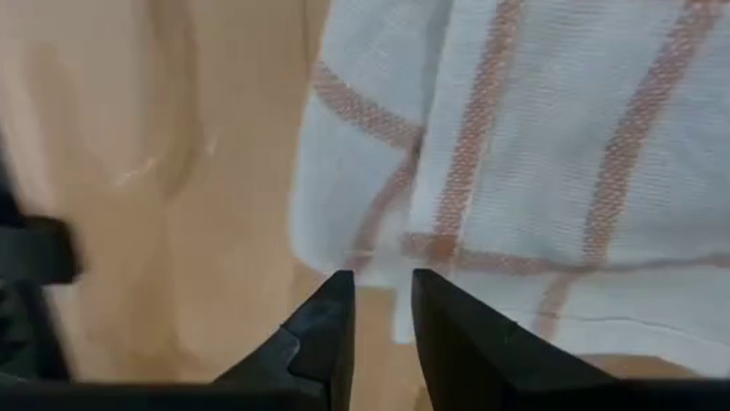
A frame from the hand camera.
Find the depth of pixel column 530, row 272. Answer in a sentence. Pixel column 530, row 272 sits about 11.6 centimeters away.
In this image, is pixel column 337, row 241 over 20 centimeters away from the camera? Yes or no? No.
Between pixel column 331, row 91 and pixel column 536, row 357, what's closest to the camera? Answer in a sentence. That's pixel column 536, row 357.
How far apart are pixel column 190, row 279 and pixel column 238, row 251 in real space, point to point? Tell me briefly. roughly 2.6 centimeters
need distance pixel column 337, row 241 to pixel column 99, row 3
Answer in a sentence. It comes to 8.4 centimeters.
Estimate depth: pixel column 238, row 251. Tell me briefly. Looks like 14.2 centimeters.
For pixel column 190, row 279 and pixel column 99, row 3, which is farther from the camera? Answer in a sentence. Pixel column 190, row 279 is the farther one.
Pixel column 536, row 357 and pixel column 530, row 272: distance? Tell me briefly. Around 5.5 centimeters.
